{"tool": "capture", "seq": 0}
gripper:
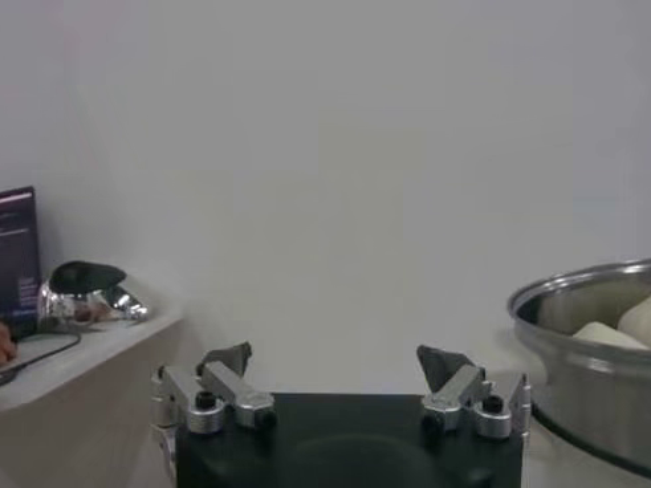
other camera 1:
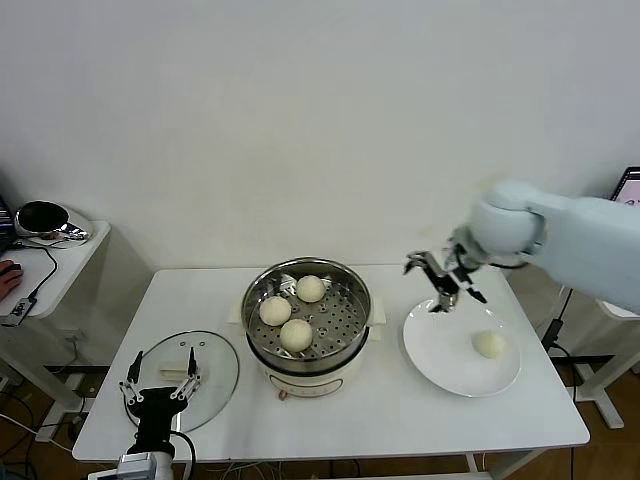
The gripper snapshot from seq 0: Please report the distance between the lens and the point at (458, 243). I'd estimate 678 mm.
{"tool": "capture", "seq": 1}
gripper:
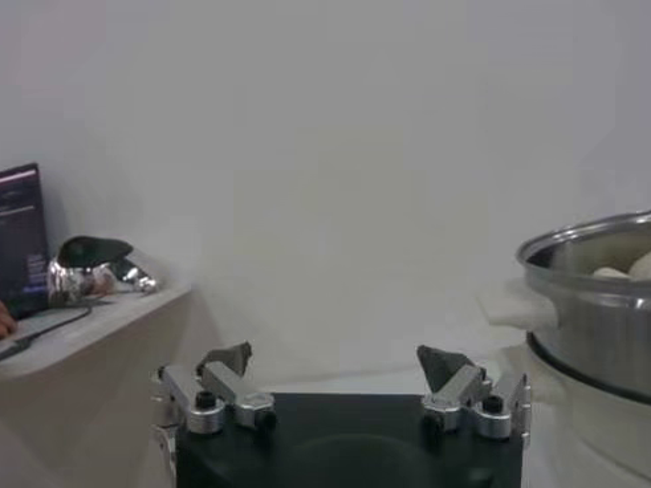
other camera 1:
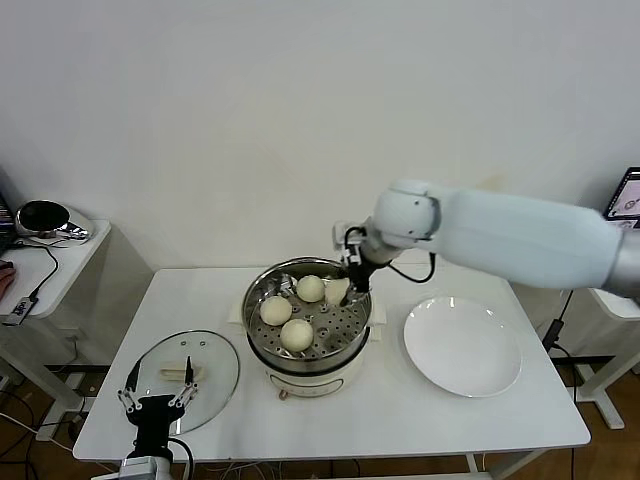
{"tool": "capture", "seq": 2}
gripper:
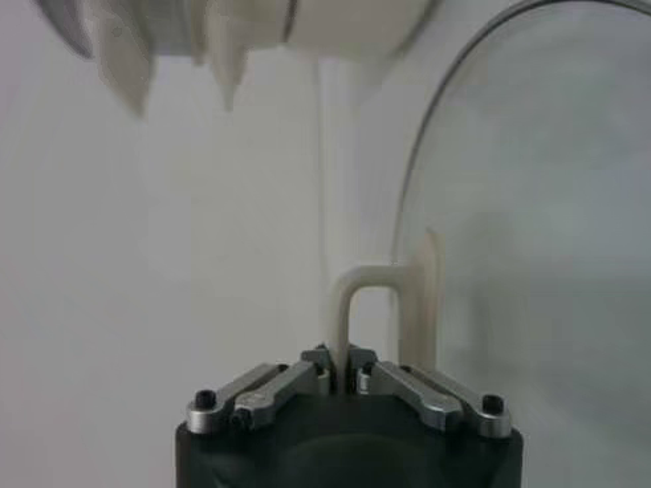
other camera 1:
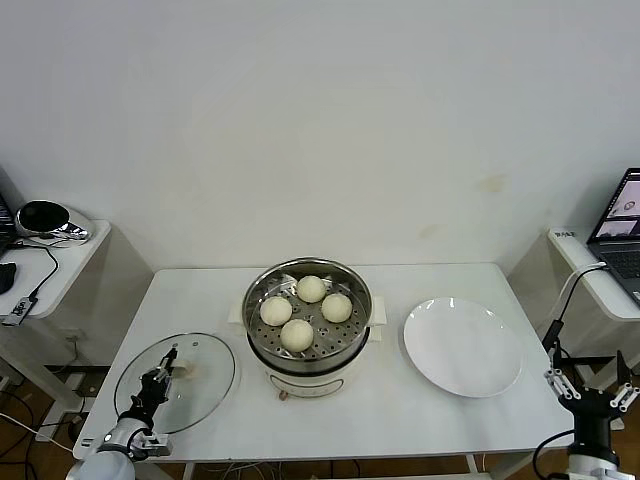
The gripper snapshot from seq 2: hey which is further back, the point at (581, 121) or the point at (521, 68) My answer is the point at (521, 68).
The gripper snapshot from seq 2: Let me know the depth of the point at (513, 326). Around 213 mm.
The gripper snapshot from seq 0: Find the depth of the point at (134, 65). Approximately 758 mm.
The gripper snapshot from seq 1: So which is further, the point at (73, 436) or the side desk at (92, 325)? The point at (73, 436).
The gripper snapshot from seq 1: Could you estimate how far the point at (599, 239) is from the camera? About 423 mm from the camera.
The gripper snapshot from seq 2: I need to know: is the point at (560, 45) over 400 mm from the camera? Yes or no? No.
